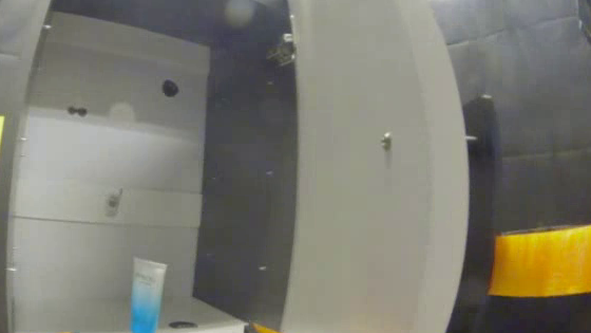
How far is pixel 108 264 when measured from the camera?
0.519m

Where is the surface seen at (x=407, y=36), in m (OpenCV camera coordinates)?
(0.155, -0.175, 0.380)

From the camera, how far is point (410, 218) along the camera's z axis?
14.11 inches

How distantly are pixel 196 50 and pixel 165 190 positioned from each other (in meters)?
0.394

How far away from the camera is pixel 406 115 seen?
1.243 ft

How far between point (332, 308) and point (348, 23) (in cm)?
42.7

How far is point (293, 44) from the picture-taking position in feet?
1.737

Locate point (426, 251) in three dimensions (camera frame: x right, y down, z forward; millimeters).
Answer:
(149, 96, 336)

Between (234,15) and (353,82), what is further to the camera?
(234,15)

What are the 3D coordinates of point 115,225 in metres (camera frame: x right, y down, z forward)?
(-0.322, 0.126, 0.542)

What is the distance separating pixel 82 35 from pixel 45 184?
36.1 centimetres

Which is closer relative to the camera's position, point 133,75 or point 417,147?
point 417,147

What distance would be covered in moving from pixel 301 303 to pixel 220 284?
8.36 inches

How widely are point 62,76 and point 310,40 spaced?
18.03 inches

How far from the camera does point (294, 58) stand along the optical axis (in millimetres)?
528

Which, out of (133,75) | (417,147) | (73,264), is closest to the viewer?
(417,147)

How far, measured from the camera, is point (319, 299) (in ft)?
1.377

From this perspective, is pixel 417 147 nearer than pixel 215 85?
Yes

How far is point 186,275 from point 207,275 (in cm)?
5.5

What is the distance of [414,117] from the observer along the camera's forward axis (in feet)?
1.218

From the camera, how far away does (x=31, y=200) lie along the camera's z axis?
0.432 metres

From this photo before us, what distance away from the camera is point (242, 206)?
585 millimetres

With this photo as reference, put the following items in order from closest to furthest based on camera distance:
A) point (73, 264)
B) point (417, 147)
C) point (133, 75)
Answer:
point (417, 147)
point (73, 264)
point (133, 75)
